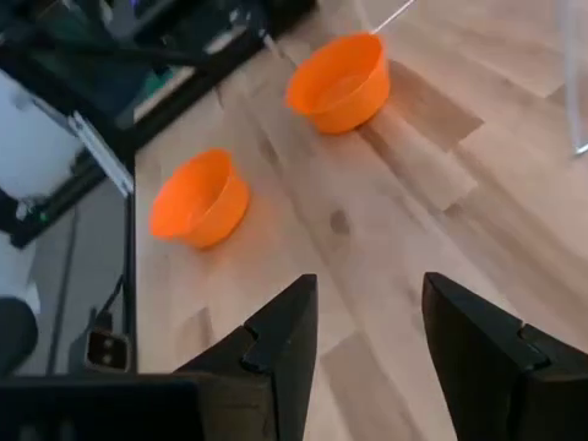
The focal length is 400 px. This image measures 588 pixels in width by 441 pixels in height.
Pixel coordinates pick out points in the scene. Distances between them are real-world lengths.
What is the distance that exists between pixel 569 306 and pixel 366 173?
0.684 ft

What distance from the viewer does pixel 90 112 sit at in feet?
2.267

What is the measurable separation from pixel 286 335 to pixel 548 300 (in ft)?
0.733

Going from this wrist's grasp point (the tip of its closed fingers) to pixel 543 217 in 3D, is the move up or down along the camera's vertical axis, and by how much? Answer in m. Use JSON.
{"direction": "up", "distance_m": 0.021}

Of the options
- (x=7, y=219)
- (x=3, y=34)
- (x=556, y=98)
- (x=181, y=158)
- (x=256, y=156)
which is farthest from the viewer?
(x=7, y=219)

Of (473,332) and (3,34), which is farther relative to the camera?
(3,34)

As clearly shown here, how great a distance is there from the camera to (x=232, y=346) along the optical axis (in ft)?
0.221

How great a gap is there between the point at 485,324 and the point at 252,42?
707 mm

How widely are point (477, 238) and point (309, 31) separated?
47.5 cm

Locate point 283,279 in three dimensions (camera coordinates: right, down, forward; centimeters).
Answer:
(-0.8, 5.4, 36.4)

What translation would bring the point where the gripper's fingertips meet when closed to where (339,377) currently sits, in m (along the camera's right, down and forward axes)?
(0.011, 0.094, 0.175)

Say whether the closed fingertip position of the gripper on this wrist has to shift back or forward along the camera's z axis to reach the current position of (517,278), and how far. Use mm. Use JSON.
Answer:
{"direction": "forward", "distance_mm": 137}

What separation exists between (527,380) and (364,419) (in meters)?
0.229

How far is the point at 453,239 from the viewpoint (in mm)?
286

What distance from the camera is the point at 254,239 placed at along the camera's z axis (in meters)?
0.421

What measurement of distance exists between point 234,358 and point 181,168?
1.504ft

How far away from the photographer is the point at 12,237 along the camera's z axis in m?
0.786

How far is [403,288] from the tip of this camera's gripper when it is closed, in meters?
0.194

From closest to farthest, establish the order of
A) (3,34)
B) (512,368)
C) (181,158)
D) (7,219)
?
1. (512,368)
2. (3,34)
3. (181,158)
4. (7,219)

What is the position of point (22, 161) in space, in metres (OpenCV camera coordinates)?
(-1.700, -0.375, 2.675)

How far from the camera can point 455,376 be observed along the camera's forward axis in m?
0.080

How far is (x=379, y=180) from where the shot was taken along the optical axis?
1.192ft

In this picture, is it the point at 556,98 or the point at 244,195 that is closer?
the point at 556,98

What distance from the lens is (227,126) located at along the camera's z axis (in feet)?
1.975

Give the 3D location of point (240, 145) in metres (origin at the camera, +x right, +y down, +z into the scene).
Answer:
(-0.070, -0.102, 0.548)

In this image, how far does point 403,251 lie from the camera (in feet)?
1.006

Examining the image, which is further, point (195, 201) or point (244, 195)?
point (195, 201)
